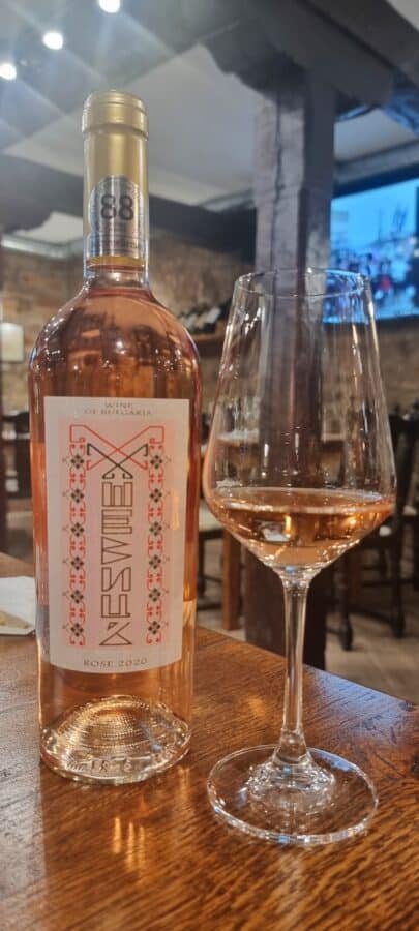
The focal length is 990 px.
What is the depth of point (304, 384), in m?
0.44
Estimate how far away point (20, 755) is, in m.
0.43
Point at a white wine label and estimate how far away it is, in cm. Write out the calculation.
Location: (115, 532)
Opposite edges: (115, 670), (117, 399)
Span in pixels = √((117 - 115)² + (670 - 399)²) = 271 px
Real span ≈ 11.6 cm
Distance from the camera = focal length × real span / span in pixels = 990 × 11.6 / 271 = 42.4 cm
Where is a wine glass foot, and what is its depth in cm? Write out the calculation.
Location: (291, 796)
Opposite edges: (208, 787), (376, 806)
Span in pixels = √((376 - 208)² + (806 - 787)²) = 169 px
Real span ≈ 6.9 cm
Distance from the camera = focal length × real span / span in pixels = 990 × 6.9 / 169 = 40.4 cm
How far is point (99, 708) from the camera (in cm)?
45.7
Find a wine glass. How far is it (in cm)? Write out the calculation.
Location: (298, 509)
Opposite edges: (290, 840), (306, 269)
Span in pixels = √((306 - 290)² + (840 - 269)²) = 571 px
Real span ≈ 24.8 cm
Distance from the camera = focal length × real span / span in pixels = 990 × 24.8 / 571 = 43.0 cm
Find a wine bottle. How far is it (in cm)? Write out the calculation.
Location: (117, 489)
Opposite edges: (112, 91), (117, 779)
Span in pixels = √((117 - 112)² + (779 - 91)²) = 688 px
Real span ≈ 29.8 cm
Distance from the camera = focal length × real span / span in pixels = 990 × 29.8 / 688 = 42.9 cm
